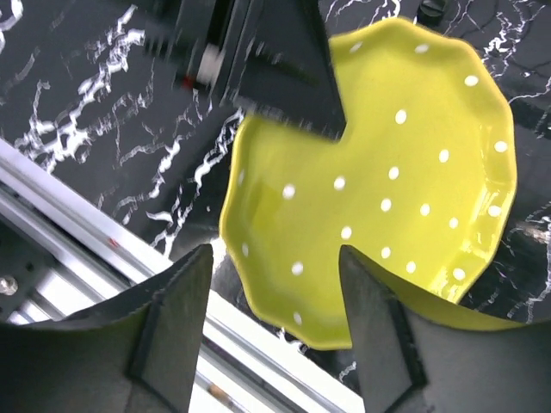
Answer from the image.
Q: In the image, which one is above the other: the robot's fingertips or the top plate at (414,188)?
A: the top plate at (414,188)
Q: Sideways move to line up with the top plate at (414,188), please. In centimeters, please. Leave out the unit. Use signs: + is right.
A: +8.7
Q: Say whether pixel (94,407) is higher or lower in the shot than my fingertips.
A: lower
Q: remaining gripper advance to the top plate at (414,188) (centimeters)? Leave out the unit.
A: 6.5
